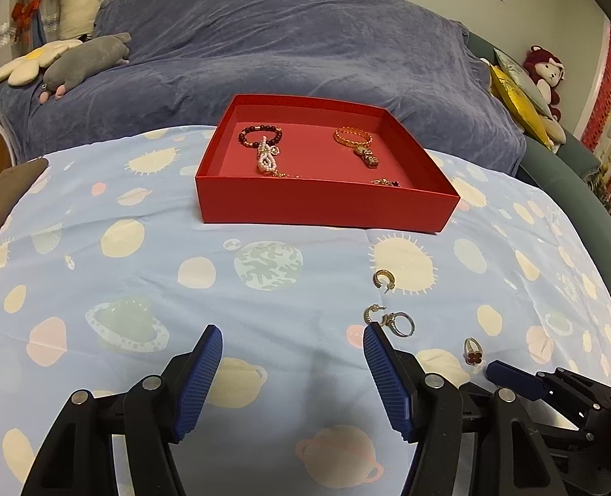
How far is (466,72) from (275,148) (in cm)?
136.0

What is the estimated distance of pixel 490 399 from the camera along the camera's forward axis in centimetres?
6.4

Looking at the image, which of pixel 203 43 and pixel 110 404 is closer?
pixel 110 404

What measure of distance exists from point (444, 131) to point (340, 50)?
54.6 centimetres

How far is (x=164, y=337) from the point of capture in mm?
150

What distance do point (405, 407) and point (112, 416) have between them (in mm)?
93

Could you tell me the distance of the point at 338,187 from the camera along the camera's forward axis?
209mm

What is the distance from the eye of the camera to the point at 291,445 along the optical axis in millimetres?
120

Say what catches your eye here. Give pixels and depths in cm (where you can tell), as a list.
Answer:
- dark bead bracelet [260, 136]
- gold bracelet [353, 137]
- planet-print cloth [120, 283]: 16.9 cm
- red box [327, 208]: 22.5 cm

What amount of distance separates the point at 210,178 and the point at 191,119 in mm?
645

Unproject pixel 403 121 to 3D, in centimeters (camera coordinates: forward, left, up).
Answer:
(76.6, -32.1, 41.8)

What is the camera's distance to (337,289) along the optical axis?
198 mm

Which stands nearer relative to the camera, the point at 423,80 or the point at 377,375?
the point at 377,375

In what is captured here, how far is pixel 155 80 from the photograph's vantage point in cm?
60.7

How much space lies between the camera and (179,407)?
0.063 metres

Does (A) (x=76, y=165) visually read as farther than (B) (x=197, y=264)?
Yes

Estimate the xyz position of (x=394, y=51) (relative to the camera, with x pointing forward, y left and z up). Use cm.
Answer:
(93.2, -41.5, 90.4)

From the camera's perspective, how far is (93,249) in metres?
0.183
